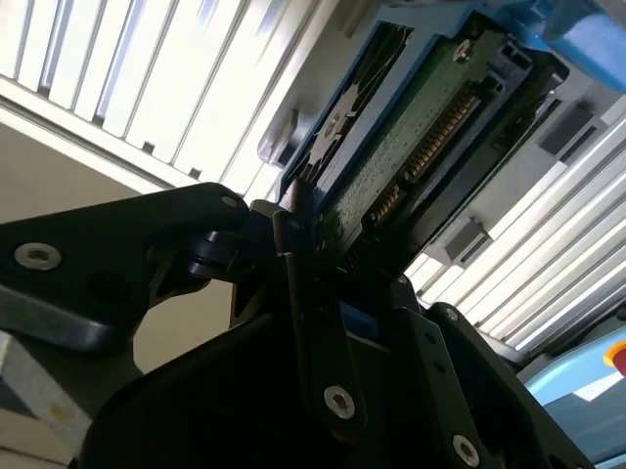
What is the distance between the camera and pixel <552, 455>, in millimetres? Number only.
79
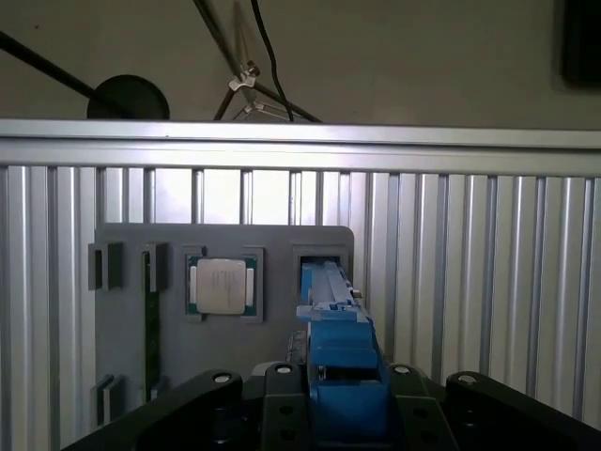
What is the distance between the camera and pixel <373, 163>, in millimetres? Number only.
302
